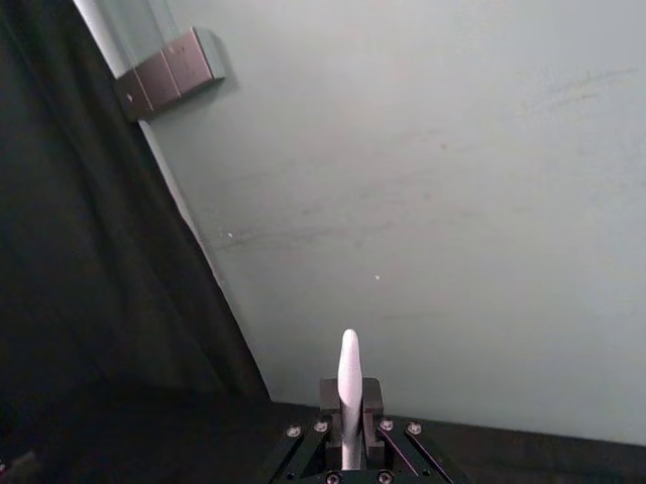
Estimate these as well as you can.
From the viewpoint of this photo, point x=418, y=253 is seventy-one centimetres away.
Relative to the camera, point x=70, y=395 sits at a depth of eighty-two centimetres.
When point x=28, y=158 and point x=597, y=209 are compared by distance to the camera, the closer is point x=597, y=209.
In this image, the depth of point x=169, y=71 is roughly seventy-four centimetres.
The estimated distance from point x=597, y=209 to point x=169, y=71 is seventy-five centimetres.
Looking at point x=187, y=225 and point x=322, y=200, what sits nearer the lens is point x=322, y=200.
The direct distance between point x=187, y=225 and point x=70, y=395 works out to forty-three centimetres.
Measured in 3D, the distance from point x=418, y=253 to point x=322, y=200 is twenty centimetres.
